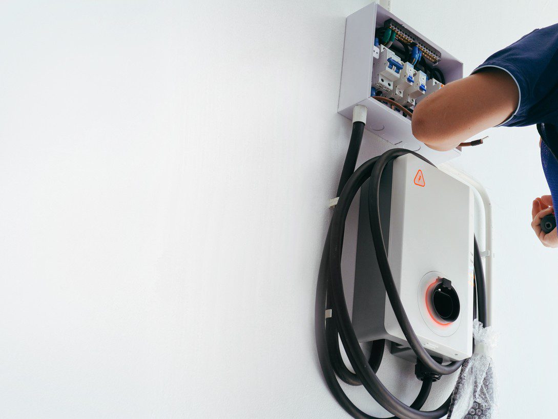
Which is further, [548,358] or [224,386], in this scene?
[548,358]

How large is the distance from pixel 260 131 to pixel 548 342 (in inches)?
48.5

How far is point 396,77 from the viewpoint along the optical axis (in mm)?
1613

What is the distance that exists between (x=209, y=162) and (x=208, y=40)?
30 centimetres

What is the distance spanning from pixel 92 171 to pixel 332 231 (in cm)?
55

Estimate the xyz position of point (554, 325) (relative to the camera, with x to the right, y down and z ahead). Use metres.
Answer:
(0.94, 0.39, 1.98)

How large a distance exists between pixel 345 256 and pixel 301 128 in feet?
1.11

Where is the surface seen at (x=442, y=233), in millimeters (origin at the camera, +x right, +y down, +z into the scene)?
(418, 60, 1499)

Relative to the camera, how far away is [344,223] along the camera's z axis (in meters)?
1.39

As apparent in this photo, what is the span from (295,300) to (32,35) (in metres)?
0.76

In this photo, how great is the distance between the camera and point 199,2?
4.61ft

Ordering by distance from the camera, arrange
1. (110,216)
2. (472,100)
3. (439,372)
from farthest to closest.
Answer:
(439,372) > (110,216) > (472,100)

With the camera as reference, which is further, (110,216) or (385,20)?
(385,20)

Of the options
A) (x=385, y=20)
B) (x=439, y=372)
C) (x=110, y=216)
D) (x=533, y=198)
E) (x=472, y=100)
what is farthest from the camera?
(x=533, y=198)

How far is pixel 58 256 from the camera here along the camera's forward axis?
3.48 feet

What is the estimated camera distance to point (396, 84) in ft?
5.36

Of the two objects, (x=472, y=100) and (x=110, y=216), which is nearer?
(x=472, y=100)

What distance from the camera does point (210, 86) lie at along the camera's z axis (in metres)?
1.36

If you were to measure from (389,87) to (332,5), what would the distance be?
1.04 ft

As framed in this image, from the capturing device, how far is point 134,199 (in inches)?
46.8

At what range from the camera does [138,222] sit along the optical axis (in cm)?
118

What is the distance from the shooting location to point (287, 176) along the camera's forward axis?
1.44 m

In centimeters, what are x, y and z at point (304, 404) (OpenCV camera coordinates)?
(6, 42, 130)
